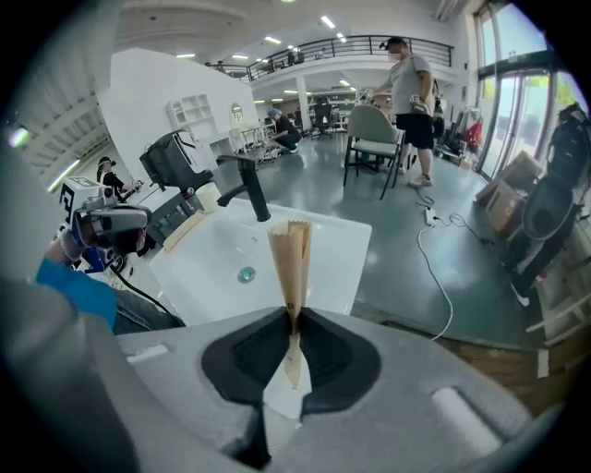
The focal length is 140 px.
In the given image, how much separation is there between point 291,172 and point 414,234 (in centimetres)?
170.6

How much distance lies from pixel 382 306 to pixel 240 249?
739mm

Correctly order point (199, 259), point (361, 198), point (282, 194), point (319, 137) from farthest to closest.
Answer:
point (319, 137)
point (282, 194)
point (361, 198)
point (199, 259)

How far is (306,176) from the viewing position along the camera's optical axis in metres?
1.74

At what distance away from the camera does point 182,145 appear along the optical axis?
156.9 centimetres

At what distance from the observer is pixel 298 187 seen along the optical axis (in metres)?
1.55

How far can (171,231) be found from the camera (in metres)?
1.11

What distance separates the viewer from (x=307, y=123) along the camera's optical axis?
15.619 feet

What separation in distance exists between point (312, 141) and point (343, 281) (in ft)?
13.78

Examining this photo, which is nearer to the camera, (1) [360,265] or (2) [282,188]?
(1) [360,265]

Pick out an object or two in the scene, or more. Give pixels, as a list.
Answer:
- toothbrush (291,259)

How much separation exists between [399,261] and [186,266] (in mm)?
1077

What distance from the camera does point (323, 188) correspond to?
57.51 inches

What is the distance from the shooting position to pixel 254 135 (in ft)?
12.43

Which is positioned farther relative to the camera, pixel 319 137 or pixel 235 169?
pixel 319 137

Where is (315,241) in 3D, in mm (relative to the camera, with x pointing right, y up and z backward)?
(44, -9, -336)

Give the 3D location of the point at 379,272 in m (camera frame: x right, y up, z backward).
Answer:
(0.487, -0.204, -0.750)

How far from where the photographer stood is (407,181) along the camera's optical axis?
1.40 metres
